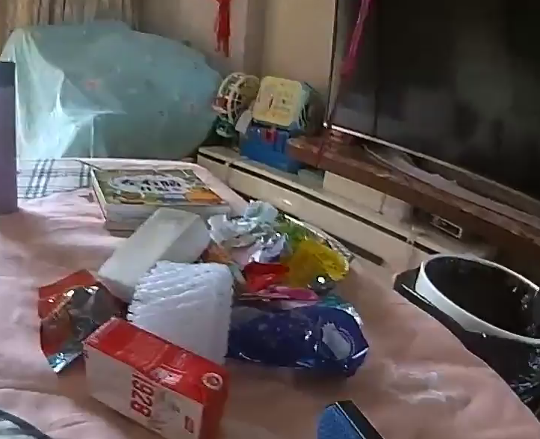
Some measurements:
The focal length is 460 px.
the surface at (331, 84) distance from lens (meters): 1.62
the surface at (181, 31) camera distance (meters): 2.37
sensor-to-surface at (152, 11) distance (meters): 2.56
the surface at (435, 155) camera depth (meters): 1.49
sensor-to-surface at (128, 377) distance (meters): 0.24
measured distance the surface at (295, 294) to the surface at (128, 377) (meters): 0.17
